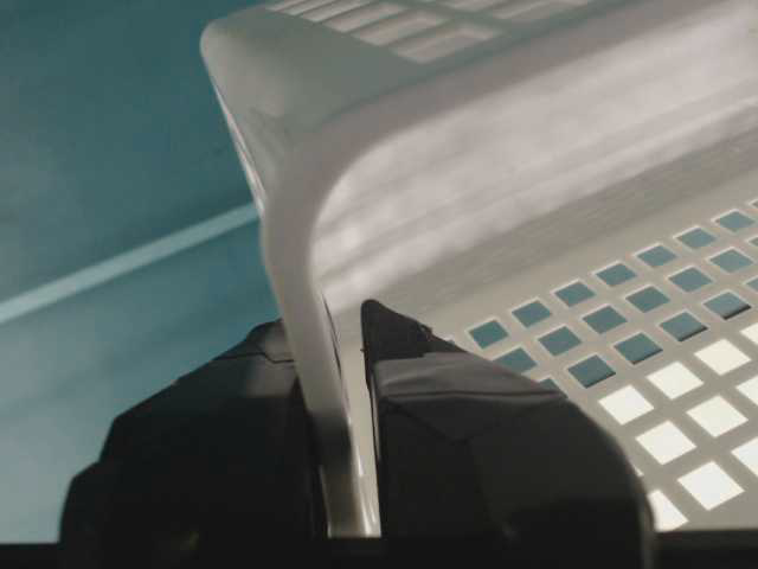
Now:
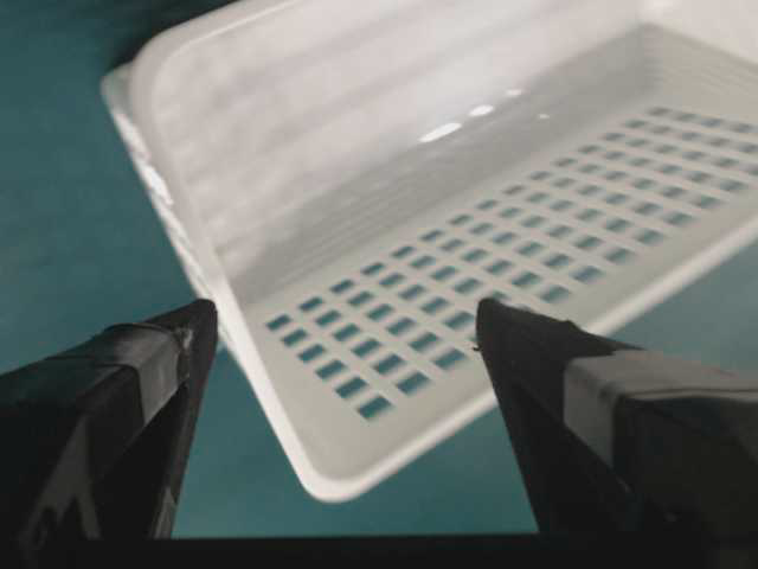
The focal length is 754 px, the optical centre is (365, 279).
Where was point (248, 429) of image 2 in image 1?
[183, 302]
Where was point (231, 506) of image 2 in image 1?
[172, 349]
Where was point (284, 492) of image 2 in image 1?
[207, 346]
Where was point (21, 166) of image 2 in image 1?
[52, 136]
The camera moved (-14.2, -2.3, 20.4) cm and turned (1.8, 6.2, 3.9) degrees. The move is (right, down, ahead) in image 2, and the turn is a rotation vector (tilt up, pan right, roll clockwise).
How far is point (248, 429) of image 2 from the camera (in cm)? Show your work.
Match in image 1: (183, 302)
Lens distortion: small
With the camera's turn undone = (183, 302) rotated by (-1.8, -6.2, -3.9) degrees = (97, 342)
Disparity in x = 97 − 248 = -151 px
Pixels from centre = 97 − 365 = -268 px
Depth = (focal length × move right − pixels from centre × move ahead) ÷ disparity = (754 × (-14.2) − (-268) × 20.4) ÷ (-151) = (-10706.8 − (-5467.2)) ÷ (-151) = -5239.6 ÷ (-151) = 34.7 cm
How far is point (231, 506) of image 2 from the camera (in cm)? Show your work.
Match in image 1: (172, 349)
Lens distortion: small
With the camera's turn undone = (172, 349) rotated by (-1.8, -6.2, -3.9) degrees = (88, 392)
Disparity in x = 88 − 231 = -143 px
Pixels from centre = 88 − 365 = -277 px
Depth = (focal length × move right − pixels from centre × move ahead) ÷ disparity = (754 × (-14.2) − (-277) × 20.4) ÷ (-143) = (-10706.8 − (-5650.8)) ÷ (-143) = -5056 ÷ (-143) = 35.4 cm
